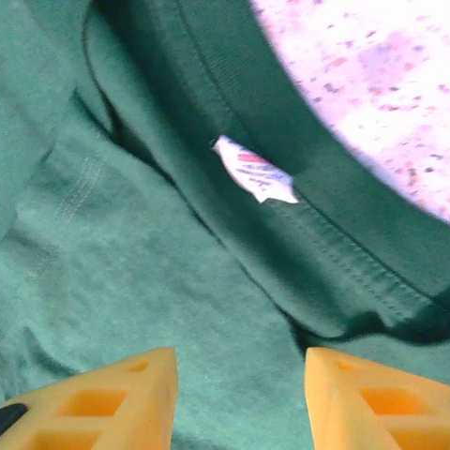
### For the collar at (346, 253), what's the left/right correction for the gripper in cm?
Right 3.4 cm

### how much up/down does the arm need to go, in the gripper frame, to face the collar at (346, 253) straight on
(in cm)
Up 1.3 cm

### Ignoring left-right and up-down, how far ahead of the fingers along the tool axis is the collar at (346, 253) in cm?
Roughly 3.4 cm

